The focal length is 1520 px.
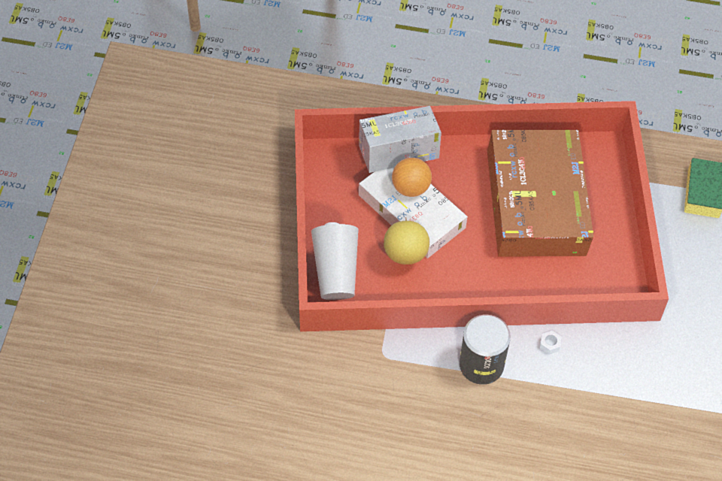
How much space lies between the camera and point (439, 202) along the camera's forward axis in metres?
2.601

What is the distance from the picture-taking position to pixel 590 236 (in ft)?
8.332

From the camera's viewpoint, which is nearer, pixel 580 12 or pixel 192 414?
pixel 192 414

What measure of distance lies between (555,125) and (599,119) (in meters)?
0.079

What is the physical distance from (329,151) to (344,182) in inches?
2.81

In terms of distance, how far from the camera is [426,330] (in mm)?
2518

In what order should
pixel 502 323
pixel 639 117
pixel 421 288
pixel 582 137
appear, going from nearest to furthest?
pixel 502 323
pixel 421 288
pixel 582 137
pixel 639 117

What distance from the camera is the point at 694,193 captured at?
262.5 cm

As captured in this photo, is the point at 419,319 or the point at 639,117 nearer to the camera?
the point at 419,319

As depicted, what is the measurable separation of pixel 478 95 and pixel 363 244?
1.311 m

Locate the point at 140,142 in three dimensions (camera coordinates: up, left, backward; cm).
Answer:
(17.5, 39.3, -270.7)

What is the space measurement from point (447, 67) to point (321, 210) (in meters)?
1.323

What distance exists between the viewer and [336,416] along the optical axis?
243.4cm

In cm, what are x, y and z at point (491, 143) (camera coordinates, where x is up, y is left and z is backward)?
(16.8, -22.7, -264.7)

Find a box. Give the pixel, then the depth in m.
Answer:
[399, 138], 2.582 m

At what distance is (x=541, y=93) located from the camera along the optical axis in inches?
150.67

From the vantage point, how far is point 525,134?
2642mm

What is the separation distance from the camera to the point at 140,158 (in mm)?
2688
